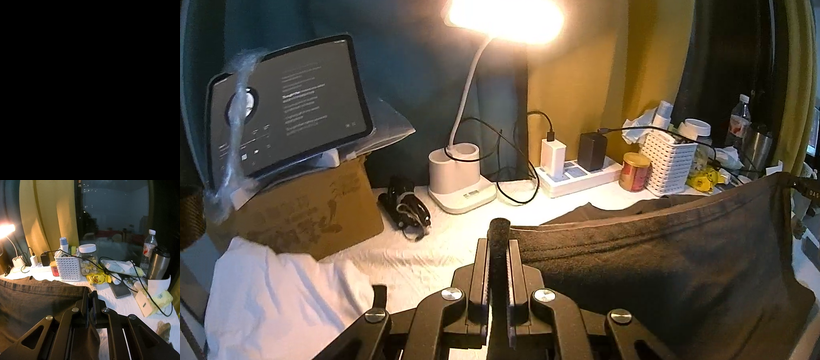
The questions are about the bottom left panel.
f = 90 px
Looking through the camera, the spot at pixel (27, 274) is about 40 centimetres away.
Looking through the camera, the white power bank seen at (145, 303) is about 21 centimetres away.
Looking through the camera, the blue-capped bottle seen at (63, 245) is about 33 centimetres away.
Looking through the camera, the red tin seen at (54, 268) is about 37 centimetres away.
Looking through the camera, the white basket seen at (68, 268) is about 33 centimetres away.
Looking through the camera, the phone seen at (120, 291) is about 30 centimetres away.
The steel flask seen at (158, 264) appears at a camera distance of 25 centimetres.
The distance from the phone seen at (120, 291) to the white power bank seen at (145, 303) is 11 centimetres.
